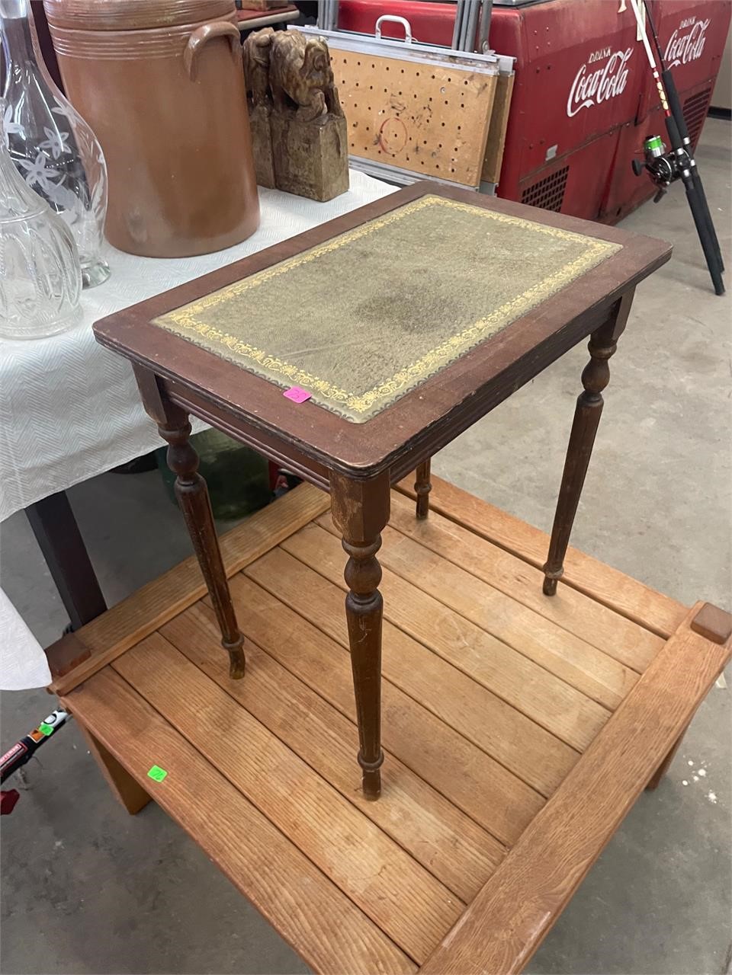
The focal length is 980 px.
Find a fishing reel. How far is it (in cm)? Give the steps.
Location: (659, 164)
Edge pixels: (649, 135), (668, 188)
Size in the image = √((668 − 649)² + (188 − 135)²) = 56 px
Actual size ≈ 12.5 cm
Depth = focal length × actual size ÷ size in the image = 980 × 12.5 ÷ 56 = 218.8 cm
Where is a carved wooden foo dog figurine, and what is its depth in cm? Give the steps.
Location: (295, 115)
Edge pixels: (269, 27), (316, 199)
Size in the image = √((316 − 269)² + (199 − 27)²) = 178 px
Actual size ≈ 21.1 cm
Depth = focal length × actual size ÷ size in the image = 980 × 21.1 ÷ 178 = 116.2 cm
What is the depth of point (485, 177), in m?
1.898
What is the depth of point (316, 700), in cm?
115.0
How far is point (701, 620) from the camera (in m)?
1.154
